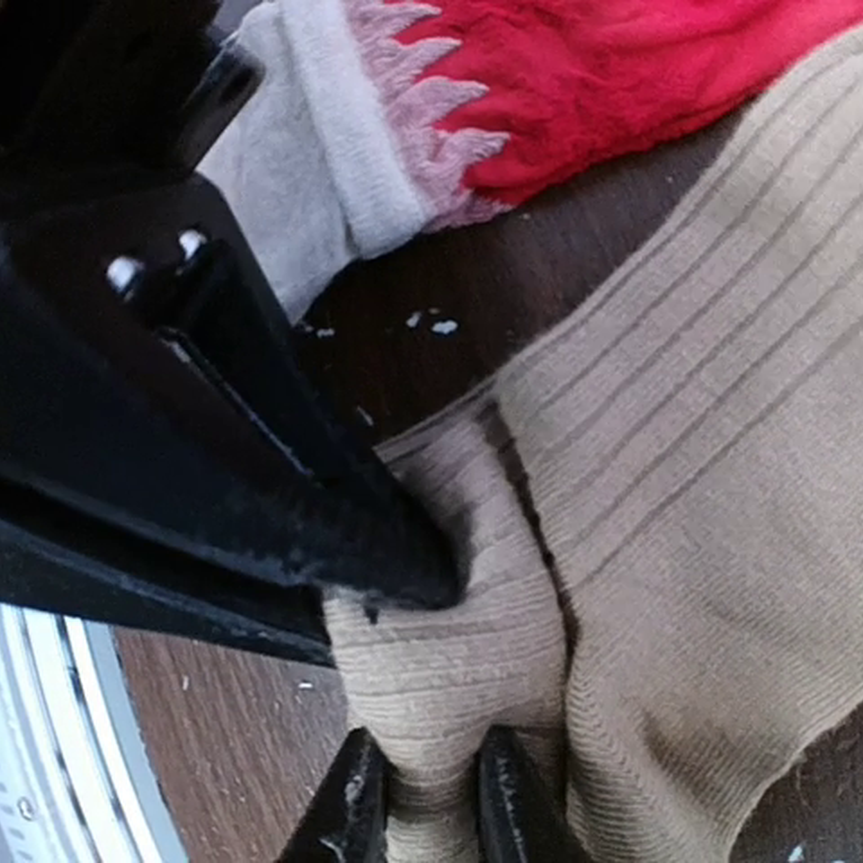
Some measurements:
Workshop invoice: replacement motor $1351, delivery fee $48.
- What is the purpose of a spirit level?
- A spirit level is used to check whether a surface is perfectly horizontal or vertical.
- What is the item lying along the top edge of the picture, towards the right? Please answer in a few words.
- A red sock
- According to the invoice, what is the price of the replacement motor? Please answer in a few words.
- $1351
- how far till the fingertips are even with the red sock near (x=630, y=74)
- 4.7 cm.
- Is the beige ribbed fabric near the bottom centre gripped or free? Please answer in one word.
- Gripped
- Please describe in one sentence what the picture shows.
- Black gripper parts are handling beige ribbed socks on a dark brown surface, with a red sock with a pale cuff lying behind them.
